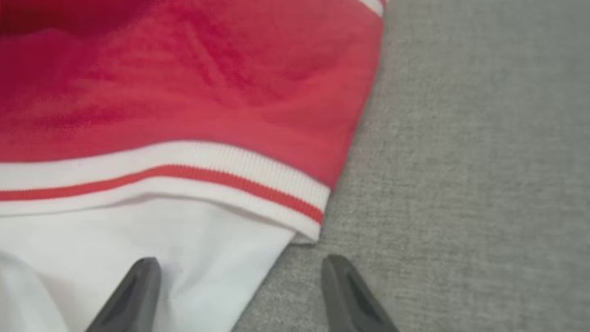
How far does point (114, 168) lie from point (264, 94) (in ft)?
0.160

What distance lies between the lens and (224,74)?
4.91 inches

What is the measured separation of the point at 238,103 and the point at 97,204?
0.050m

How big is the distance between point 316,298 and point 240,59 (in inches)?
2.83

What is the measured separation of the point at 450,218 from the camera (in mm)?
102

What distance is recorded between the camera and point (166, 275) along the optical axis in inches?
3.84

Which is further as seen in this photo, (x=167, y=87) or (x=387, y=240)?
(x=167, y=87)

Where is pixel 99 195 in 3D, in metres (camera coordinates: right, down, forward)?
(-0.057, 0.008, 0.113)

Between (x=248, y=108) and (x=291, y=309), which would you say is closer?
(x=291, y=309)

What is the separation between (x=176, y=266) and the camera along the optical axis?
3.86 inches

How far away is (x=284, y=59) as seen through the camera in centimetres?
12.4

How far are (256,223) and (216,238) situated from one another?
1.1 cm

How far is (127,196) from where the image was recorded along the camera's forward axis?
11.1 cm

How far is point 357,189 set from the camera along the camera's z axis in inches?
4.40

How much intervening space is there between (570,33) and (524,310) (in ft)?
0.294

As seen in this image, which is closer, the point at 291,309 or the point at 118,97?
the point at 291,309

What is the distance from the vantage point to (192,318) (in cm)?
9.1

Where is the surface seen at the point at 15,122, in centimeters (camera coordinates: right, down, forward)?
(-8.4, -1.4, 11.5)

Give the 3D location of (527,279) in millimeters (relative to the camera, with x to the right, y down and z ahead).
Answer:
(50, 25, 91)

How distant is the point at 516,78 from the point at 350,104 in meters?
0.047

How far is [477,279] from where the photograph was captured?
0.304 ft
